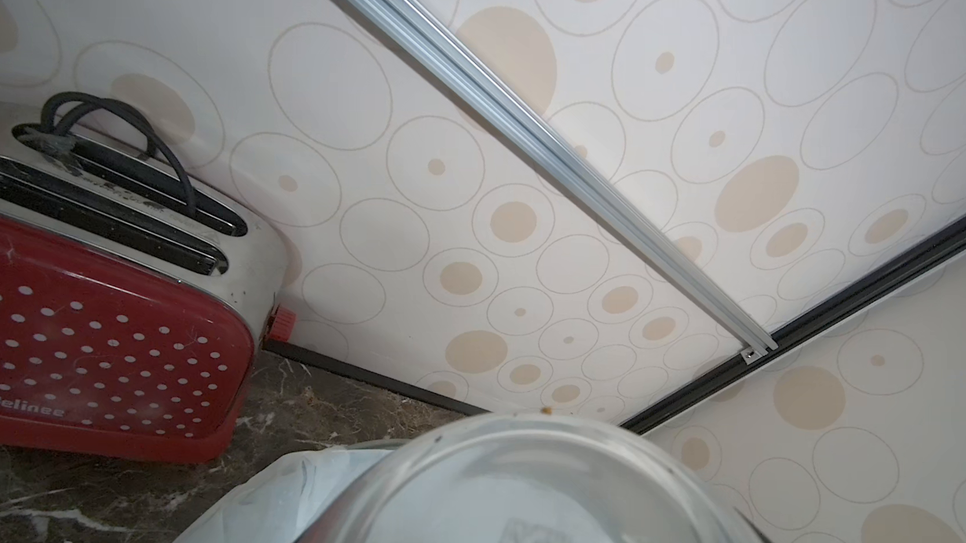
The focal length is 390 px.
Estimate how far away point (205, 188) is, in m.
0.374
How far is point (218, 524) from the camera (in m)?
0.164
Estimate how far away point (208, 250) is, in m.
0.333
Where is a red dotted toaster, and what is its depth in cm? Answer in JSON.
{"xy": [125, 296], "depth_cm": 27.6}
